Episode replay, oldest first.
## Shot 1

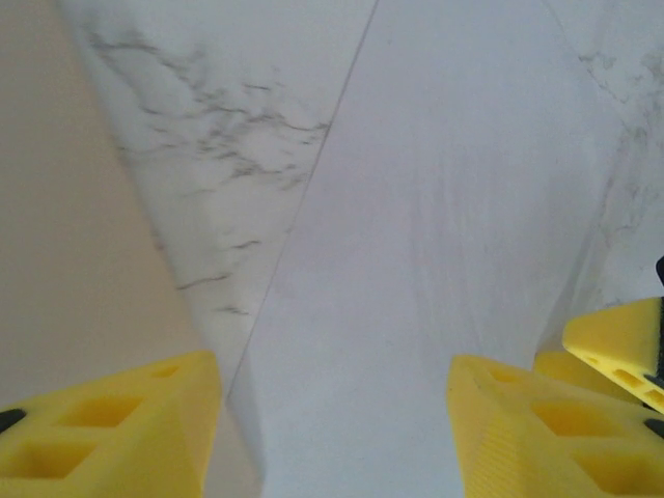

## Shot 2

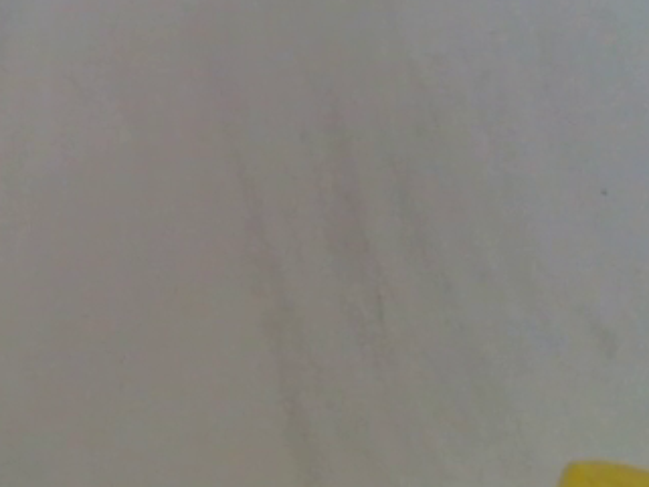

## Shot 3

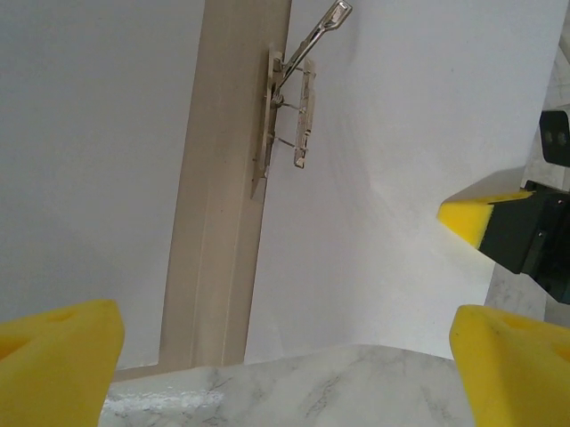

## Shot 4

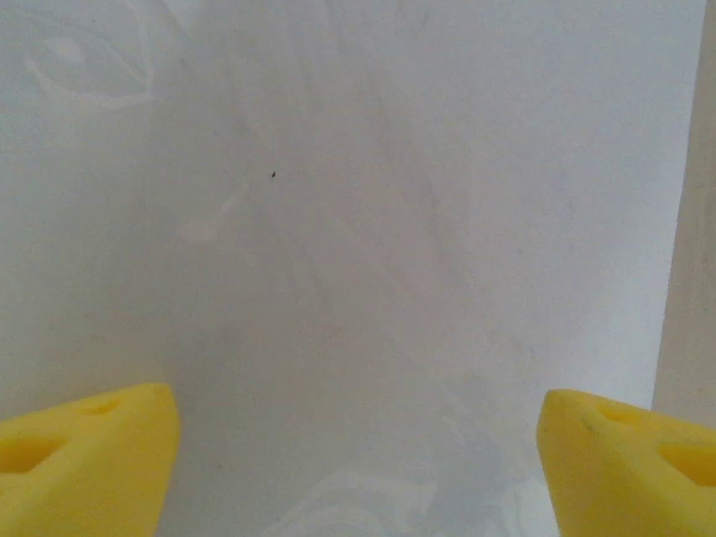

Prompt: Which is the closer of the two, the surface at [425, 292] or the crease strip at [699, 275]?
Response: The surface at [425, 292].

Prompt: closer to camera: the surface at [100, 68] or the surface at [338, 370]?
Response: The surface at [100, 68].

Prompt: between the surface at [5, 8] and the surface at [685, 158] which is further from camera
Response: The surface at [685, 158].

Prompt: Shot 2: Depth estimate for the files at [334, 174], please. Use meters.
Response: Approx. 0.117 m.

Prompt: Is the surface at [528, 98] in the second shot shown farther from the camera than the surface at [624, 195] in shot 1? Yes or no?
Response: No.

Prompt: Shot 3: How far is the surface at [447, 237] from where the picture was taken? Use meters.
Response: Approx. 0.290 m.

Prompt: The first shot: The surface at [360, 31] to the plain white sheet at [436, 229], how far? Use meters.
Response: Approx. 0.086 m.

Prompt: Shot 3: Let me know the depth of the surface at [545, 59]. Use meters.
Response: Approx. 0.260 m.

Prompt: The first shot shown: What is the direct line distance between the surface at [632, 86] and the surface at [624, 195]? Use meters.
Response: Approx. 0.077 m.

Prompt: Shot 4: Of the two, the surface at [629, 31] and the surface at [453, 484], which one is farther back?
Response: The surface at [629, 31].

